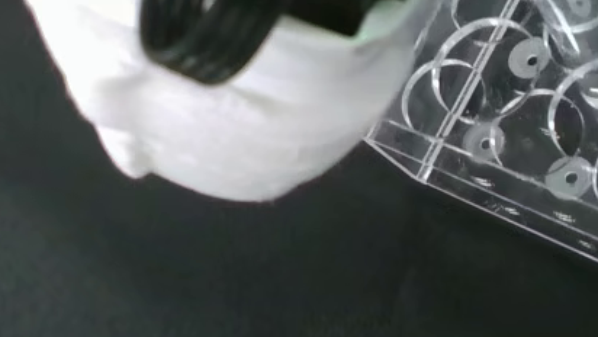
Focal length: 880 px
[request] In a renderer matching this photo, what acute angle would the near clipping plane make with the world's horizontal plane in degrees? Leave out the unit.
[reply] 35
